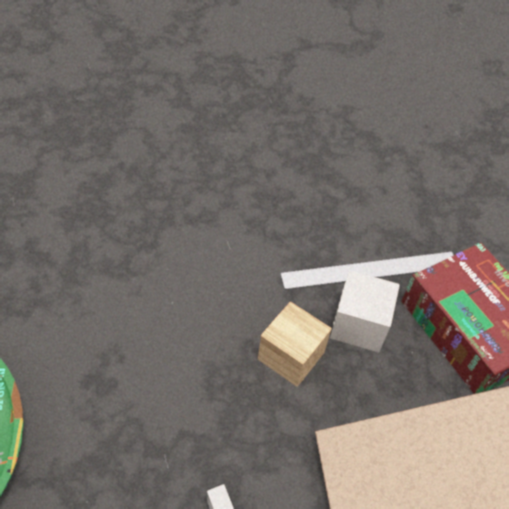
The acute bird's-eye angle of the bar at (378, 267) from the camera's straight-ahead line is 74°.
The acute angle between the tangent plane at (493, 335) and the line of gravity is 90°.
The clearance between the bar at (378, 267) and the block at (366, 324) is 1.1 cm.
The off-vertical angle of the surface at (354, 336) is 0°.
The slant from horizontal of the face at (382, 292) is 0°.
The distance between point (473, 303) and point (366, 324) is 6.6 cm.
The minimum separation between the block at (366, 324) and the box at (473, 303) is 1.2 cm.
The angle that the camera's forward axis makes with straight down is 37°.
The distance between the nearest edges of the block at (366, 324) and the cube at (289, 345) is 1.1 cm.
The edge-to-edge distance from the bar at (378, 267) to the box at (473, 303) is 0.4 cm.
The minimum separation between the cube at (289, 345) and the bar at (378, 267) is 2.7 cm.
